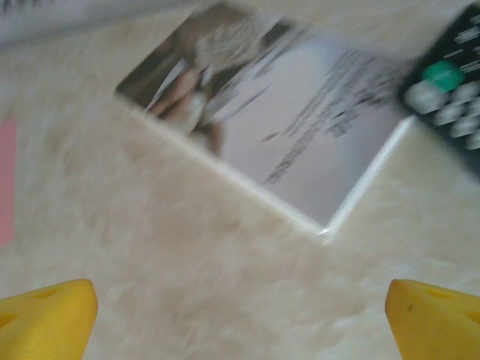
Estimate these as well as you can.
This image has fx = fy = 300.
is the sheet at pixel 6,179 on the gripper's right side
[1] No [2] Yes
1
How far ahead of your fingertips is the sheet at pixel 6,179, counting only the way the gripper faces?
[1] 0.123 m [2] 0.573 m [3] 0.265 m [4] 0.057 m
3
